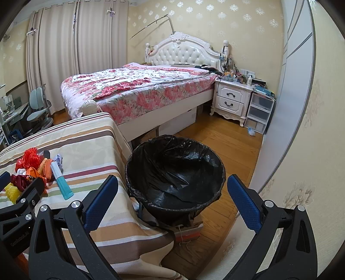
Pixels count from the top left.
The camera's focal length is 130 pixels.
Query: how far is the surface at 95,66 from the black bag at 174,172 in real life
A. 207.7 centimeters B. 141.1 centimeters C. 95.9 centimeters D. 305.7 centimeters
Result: D. 305.7 centimeters
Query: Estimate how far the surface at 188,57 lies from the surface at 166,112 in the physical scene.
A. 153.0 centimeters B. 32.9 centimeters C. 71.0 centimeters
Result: A. 153.0 centimeters
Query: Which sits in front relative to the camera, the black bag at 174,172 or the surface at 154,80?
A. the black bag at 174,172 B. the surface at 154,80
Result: A. the black bag at 174,172
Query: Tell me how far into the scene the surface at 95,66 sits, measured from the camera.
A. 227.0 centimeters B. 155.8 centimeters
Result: A. 227.0 centimeters
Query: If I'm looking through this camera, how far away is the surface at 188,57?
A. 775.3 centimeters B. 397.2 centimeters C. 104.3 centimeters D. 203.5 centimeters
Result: D. 203.5 centimeters
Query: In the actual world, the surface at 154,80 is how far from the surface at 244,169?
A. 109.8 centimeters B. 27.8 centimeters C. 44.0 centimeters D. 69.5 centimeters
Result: A. 109.8 centimeters
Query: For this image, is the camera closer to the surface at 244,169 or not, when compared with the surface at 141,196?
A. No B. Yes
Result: A. No
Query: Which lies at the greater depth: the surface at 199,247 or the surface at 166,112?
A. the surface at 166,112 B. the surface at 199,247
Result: A. the surface at 166,112
